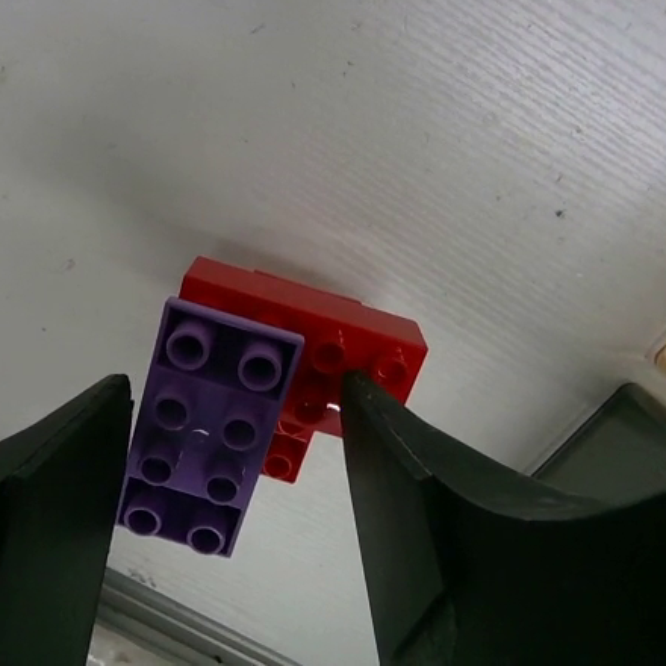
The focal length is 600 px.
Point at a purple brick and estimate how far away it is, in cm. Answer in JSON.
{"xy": [224, 367], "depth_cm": 13.9}
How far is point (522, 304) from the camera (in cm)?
20.1
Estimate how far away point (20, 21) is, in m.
0.184
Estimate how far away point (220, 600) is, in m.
0.257
